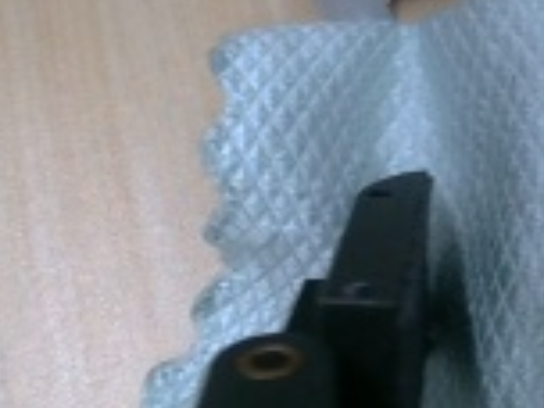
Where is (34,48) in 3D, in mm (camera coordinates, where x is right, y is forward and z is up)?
(-39, 145, 27)

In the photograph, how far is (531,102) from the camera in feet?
0.295

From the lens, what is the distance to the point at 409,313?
7.1 centimetres

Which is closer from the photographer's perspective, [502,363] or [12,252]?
[502,363]

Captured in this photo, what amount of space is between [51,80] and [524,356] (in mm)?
95

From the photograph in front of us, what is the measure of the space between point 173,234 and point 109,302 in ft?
0.044

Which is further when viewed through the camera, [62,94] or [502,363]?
[62,94]

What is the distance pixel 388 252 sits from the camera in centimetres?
7.7

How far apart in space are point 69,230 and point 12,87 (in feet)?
0.095

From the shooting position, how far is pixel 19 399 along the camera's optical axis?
12.1cm

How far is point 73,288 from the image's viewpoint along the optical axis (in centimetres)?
12.7

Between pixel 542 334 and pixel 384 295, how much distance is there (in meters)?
0.024

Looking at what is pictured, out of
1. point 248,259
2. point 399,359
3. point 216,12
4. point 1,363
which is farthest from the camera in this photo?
point 216,12

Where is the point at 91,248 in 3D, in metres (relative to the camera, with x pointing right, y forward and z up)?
(-0.026, 0.129, -0.007)

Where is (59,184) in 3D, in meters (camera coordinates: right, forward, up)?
(-0.032, 0.134, 0.003)

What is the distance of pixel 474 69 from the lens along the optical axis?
0.097m

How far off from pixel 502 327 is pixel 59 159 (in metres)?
0.081

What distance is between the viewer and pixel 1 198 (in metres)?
0.134

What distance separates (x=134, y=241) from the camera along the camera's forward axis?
0.128 meters

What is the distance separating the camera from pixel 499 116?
0.093m

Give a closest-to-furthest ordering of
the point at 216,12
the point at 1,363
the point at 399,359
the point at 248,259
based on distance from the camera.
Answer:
the point at 399,359 → the point at 248,259 → the point at 1,363 → the point at 216,12
